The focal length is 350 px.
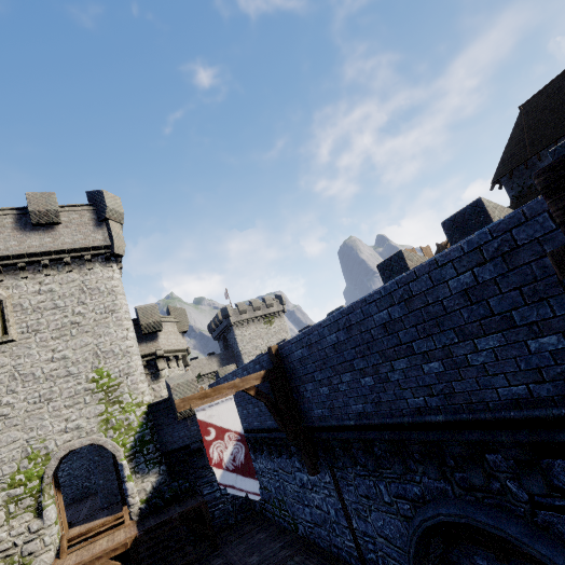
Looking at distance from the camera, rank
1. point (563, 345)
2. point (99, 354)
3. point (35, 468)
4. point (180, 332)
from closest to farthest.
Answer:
point (563, 345), point (35, 468), point (99, 354), point (180, 332)

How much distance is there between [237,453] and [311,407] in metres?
2.36

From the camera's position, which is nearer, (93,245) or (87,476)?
(93,245)

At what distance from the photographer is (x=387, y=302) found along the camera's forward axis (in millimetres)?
6530

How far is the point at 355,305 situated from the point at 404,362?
1587mm

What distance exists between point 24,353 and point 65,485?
19680 millimetres

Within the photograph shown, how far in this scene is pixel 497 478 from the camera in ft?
18.5

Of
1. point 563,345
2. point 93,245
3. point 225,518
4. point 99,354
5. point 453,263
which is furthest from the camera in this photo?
point 93,245

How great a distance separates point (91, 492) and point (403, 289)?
117ft

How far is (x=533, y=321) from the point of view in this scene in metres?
4.37

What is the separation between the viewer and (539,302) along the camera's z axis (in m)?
4.27

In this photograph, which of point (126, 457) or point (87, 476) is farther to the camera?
point (87, 476)

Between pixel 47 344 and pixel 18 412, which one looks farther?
pixel 47 344

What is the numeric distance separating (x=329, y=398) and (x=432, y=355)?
12.4ft

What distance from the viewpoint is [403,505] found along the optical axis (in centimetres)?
777

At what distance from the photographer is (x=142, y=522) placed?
15.2 m

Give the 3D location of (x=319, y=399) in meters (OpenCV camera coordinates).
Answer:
(1.03, 3.22, 9.29)

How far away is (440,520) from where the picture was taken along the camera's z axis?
656 cm

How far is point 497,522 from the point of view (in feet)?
18.2

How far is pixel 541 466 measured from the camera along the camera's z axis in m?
4.99

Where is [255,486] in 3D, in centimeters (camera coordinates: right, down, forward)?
(-72, 548, 901)

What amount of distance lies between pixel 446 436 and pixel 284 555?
9.97 meters

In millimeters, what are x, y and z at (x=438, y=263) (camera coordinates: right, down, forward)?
(2486, -287, 5449)
